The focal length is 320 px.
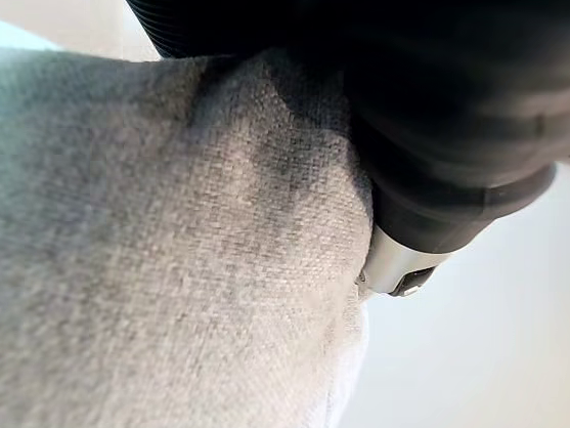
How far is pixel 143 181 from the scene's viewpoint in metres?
0.063

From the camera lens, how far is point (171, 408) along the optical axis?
0.066 m

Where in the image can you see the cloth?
(142, 271)

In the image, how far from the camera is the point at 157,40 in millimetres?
84

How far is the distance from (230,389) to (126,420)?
0.068ft

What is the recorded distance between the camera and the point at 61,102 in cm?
6.5

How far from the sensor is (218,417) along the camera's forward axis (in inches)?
2.79

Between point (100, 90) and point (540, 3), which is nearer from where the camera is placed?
point (540, 3)

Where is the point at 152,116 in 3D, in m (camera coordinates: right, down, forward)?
(-0.027, -0.020, 0.066)

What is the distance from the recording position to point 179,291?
0.210 ft

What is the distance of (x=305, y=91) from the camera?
0.201ft

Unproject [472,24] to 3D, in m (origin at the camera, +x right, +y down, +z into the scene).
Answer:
(0.025, -0.025, 0.043)

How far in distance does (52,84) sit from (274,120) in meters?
0.045

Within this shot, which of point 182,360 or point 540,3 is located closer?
point 540,3

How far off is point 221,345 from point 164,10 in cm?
7.3

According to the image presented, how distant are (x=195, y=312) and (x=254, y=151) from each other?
35mm

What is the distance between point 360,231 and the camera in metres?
0.065
